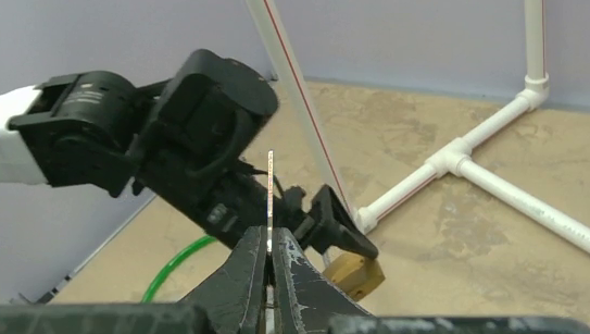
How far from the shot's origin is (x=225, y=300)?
8.4 centimetres

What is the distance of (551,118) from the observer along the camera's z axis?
735 millimetres

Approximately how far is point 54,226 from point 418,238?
65.4 cm

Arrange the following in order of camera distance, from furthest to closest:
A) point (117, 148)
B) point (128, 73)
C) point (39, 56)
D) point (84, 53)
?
point (128, 73) > point (84, 53) > point (39, 56) > point (117, 148)

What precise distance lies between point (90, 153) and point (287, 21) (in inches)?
30.95

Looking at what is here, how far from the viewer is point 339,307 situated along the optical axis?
8.5 cm

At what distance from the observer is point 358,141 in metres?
0.848

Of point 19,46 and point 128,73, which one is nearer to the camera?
point 19,46

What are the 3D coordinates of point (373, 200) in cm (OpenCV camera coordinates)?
(11.9, 5.1, 73.3)

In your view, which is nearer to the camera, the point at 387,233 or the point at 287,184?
the point at 387,233

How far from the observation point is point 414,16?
823 millimetres

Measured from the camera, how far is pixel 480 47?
2.570 ft

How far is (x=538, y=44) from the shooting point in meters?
0.694

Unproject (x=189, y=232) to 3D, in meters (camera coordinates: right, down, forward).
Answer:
(-0.185, 0.114, 0.821)

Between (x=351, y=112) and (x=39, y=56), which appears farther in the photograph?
(x=351, y=112)

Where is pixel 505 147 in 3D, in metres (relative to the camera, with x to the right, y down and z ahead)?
(0.317, -0.030, 0.721)

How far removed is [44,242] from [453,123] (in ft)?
2.503

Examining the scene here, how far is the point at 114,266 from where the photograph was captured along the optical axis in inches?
32.41

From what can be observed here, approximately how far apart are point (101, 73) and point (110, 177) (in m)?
0.081

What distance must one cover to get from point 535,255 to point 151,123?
485 mm

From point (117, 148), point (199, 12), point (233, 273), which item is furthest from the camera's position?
point (199, 12)

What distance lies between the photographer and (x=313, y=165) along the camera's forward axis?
33.08 inches

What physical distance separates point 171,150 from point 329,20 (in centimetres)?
69.6
